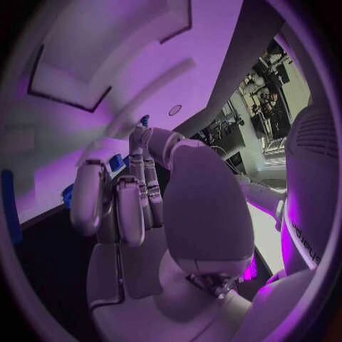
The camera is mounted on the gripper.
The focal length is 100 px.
1. Along the viewing direction, how far away is the point at (194,98)?
14.1 cm.
2. So how far is the point at (97,124) from the point at (164,100)?
7.5 cm.
3. quick check: the point at (97,124) or the point at (218,131) closer to cam?
The point at (97,124).
4. Find the distance between the point at (166,62) and the camera.
6.0 cm.
5. Estimate the extra distance from the camera to the point at (160,115) compared with the point at (122,127).
2.9 cm.
6. Quick one: depth of the point at (164,100)?
9.9 cm.
